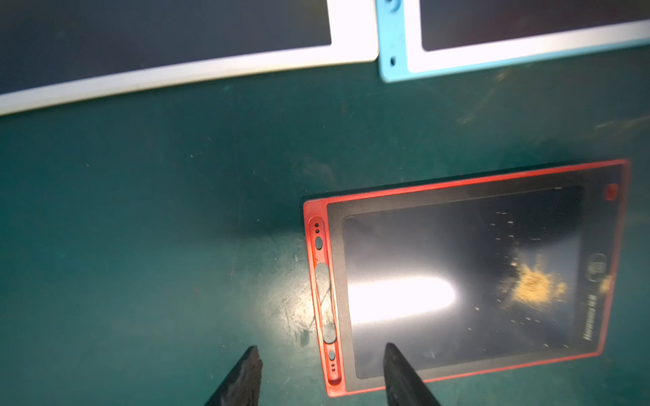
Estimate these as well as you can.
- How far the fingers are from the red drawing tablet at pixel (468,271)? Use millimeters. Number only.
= 126
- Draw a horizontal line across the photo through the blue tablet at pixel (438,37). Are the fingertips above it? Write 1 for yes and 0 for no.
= 0
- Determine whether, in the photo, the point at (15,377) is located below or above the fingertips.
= below
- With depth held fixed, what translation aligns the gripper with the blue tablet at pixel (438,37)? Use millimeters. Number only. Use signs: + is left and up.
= -68, +115
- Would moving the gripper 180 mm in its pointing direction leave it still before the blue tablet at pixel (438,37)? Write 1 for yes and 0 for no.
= 0
